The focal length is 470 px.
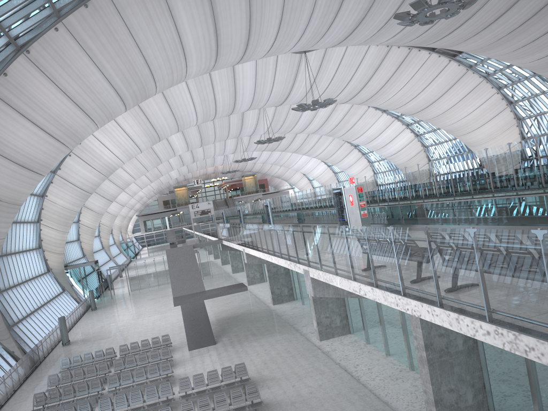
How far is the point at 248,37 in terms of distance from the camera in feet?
91.2

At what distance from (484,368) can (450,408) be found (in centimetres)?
141

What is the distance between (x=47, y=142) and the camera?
2518 centimetres

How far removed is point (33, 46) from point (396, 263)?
66.0ft

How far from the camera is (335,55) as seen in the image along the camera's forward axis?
43.2 m

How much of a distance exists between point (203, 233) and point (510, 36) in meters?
29.5

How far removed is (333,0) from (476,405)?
22404mm

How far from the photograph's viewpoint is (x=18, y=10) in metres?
18.5

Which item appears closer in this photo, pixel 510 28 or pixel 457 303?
pixel 457 303

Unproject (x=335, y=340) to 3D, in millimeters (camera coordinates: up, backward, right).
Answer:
(-6271, -22024, 2868)

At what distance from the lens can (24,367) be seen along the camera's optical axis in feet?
82.3

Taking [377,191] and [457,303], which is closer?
[457,303]

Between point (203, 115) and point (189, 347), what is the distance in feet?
88.2

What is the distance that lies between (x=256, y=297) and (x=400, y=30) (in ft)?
71.0

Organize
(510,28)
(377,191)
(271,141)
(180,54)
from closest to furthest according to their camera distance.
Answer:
(377,191)
(180,54)
(510,28)
(271,141)

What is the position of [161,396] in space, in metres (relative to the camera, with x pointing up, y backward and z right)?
(-6.94, -17.26, -4.10)

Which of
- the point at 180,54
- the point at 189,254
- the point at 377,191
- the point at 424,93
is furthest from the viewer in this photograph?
the point at 424,93

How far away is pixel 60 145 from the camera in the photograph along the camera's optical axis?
26354 millimetres

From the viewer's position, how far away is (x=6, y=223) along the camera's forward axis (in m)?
26.4

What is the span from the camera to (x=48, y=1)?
18.8m

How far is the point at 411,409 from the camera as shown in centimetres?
1420

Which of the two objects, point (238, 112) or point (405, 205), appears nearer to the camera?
point (405, 205)

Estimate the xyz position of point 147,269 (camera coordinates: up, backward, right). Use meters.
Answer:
(-6.67, -49.05, -13.03)
